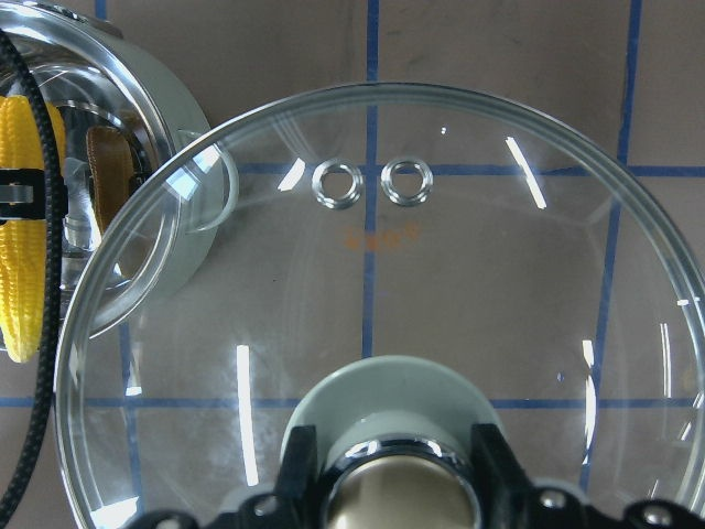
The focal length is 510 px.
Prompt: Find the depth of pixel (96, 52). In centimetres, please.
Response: 33.5 centimetres.

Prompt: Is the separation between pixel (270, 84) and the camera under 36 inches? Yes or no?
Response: Yes.

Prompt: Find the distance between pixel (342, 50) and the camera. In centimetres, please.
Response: Estimated at 45.7 centimetres.

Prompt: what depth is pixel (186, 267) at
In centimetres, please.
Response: About 40.2 centimetres from the camera.

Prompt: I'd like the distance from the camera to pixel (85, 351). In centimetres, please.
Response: Roughly 19.7 centimetres.

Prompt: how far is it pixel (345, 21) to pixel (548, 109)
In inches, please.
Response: roughly 7.9 inches

